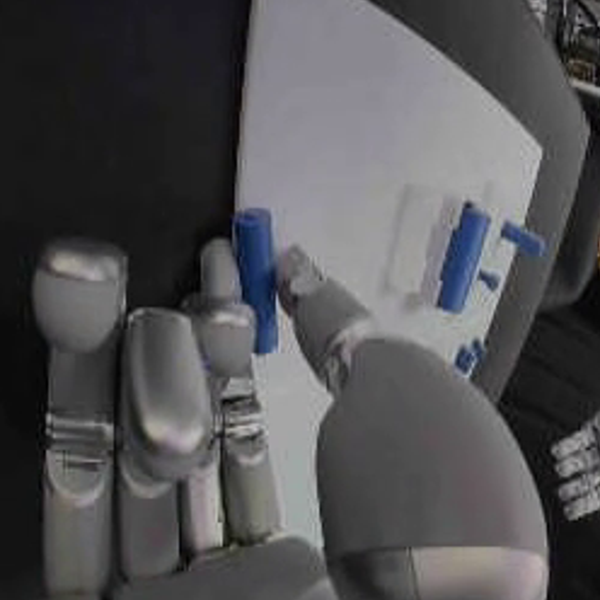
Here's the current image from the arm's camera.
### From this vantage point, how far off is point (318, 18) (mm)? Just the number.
117

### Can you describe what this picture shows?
A grey robotic hand holds a blue cylindrical part over a white surface, where several other blue parts are lying.

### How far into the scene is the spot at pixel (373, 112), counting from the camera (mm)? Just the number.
152

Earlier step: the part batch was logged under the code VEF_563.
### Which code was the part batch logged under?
The part batch was logged under the code VEF_563.

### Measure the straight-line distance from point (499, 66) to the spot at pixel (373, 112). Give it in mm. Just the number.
163

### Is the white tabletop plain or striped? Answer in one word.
Plain

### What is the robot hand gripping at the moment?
It is holding a blue cylindrical part between its fingers and thumb.

